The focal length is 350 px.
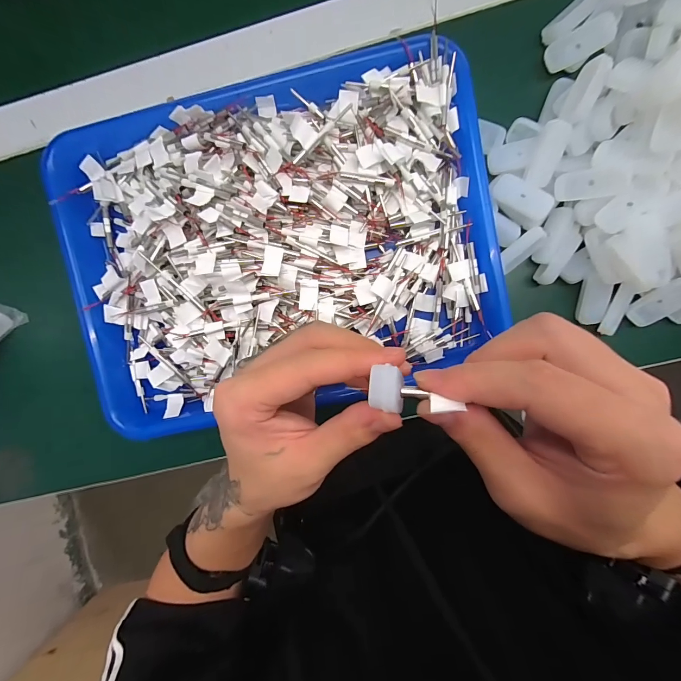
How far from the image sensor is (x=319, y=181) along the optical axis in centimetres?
25.7

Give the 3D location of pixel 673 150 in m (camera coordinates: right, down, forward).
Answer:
(0.207, -0.118, 0.216)

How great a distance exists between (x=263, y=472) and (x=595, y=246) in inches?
10.68

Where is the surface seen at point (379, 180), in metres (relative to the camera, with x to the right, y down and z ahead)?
(0.028, -0.115, 0.249)

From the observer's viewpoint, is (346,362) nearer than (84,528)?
Yes

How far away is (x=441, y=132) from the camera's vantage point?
0.253 meters

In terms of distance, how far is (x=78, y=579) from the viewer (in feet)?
3.518

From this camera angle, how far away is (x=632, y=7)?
0.819 feet

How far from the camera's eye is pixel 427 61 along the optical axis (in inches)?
9.71

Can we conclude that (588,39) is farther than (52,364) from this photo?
No

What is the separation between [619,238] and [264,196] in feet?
0.815

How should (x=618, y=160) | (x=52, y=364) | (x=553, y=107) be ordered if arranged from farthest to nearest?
(x=52, y=364) > (x=553, y=107) > (x=618, y=160)

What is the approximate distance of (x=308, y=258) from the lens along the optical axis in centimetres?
25.8

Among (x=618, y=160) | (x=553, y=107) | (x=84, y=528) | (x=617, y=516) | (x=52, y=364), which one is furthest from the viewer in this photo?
(x=84, y=528)

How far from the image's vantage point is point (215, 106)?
0.843 feet

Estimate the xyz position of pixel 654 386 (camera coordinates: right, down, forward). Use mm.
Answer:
(120, 18, 133)

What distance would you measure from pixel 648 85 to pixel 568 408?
23.3cm

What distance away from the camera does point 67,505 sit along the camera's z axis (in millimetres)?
1081

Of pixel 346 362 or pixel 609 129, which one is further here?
pixel 609 129

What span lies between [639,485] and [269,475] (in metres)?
0.150

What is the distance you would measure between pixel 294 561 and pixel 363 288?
22.2cm

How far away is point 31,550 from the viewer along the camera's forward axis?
970mm

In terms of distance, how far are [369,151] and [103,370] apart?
270 mm
